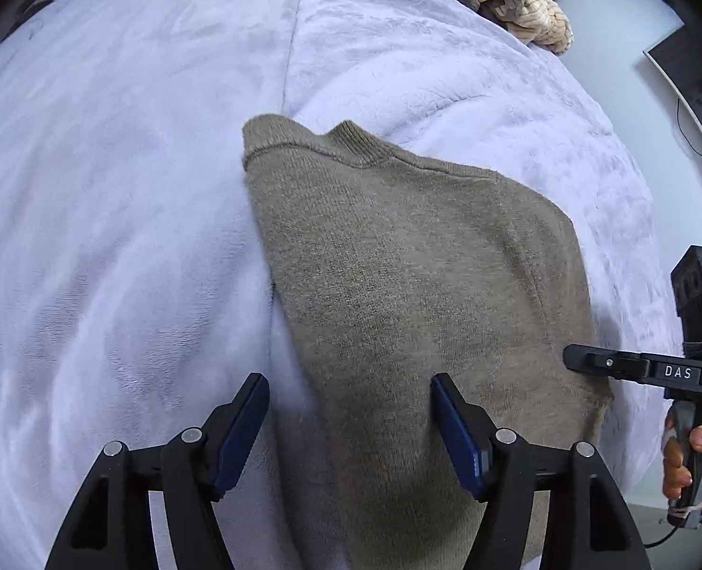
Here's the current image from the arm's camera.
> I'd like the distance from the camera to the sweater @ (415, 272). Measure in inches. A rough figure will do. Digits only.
5
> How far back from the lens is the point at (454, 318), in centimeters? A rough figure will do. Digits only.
13
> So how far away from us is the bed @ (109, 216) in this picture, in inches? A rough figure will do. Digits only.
5
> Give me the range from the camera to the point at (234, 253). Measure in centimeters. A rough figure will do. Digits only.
15
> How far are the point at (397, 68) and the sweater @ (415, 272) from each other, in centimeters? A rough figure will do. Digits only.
23
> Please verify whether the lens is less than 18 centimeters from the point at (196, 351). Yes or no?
yes
